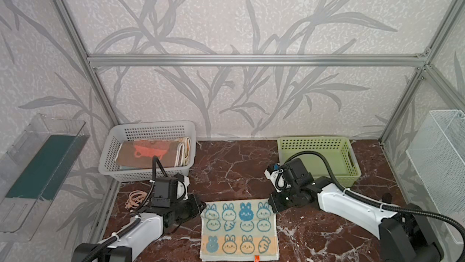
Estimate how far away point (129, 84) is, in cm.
106.0
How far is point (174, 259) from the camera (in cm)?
90.1
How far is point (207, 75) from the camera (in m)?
1.042
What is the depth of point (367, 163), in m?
1.167
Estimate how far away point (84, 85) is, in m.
0.997
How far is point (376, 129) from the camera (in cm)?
125.9
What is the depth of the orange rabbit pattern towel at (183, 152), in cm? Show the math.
Endpoints: (182, 166), (184, 137)
Physical size ≈ 12.3 cm
Size in the image = √((184 − 182)² + (166 − 137)²) = 29 px
Focal length ≈ 270 px
Distance = focal length × physical size ÷ size in the image = 270 × 12.3 ÷ 29 = 114.5 cm
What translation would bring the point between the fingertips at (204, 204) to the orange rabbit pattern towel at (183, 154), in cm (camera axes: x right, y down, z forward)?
-10.7, -17.7, 17.3
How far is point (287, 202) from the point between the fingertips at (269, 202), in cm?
13.2
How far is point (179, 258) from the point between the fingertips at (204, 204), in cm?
19.3
